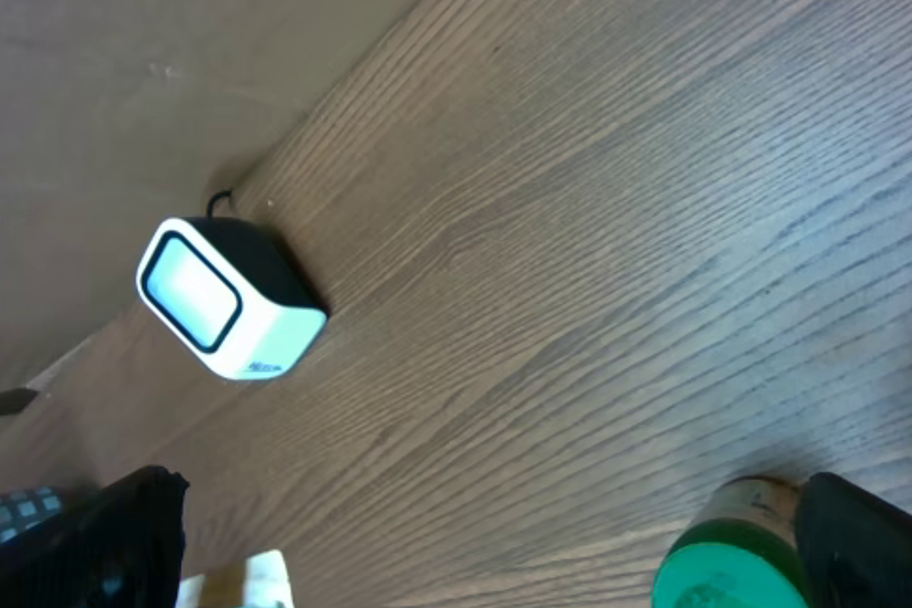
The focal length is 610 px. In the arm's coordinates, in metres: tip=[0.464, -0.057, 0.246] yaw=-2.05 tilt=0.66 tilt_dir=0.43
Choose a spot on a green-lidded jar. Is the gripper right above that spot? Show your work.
Green-lidded jar: at (729, 574)
Going straight down, the gripper lands at: (769, 332)
Offset right in the picture ≈ -0.001 m
Offset up in the picture ≈ -0.089 m
Picture right, in the arm's axes = (cos(yaw), sin(yaw)) = (cos(-2.05), sin(-2.05)) = (-0.461, -0.887)
Picture up, in the arm's axes = (-sin(yaw), cos(yaw)) = (0.887, -0.461)
Move = offset right × picture right + offset up × picture up = -0.001 × (-0.461, -0.887) + (-0.089) × (0.887, -0.461) = (-0.078, 0.042) m
Goal = tip + move = (0.464, -0.057) + (-0.078, 0.042) = (0.386, -0.015) m
Length of the move = √((-0.078)² + 0.042²) = 0.089 m
Lined up (within 0.02 m)? 0.089 ≥ 0.02, so no
